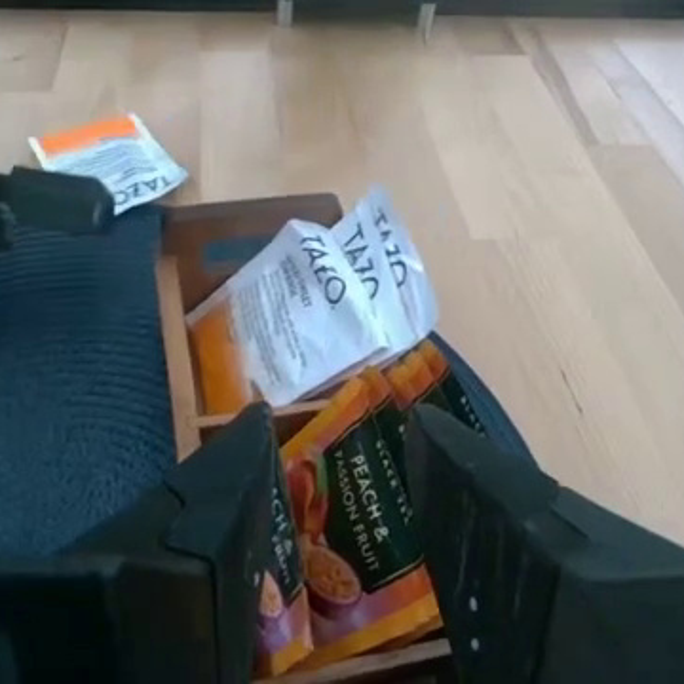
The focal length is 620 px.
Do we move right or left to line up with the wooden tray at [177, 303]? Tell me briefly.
Going by the photo, left.

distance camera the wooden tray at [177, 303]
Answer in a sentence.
Its depth is about 23.1 cm.

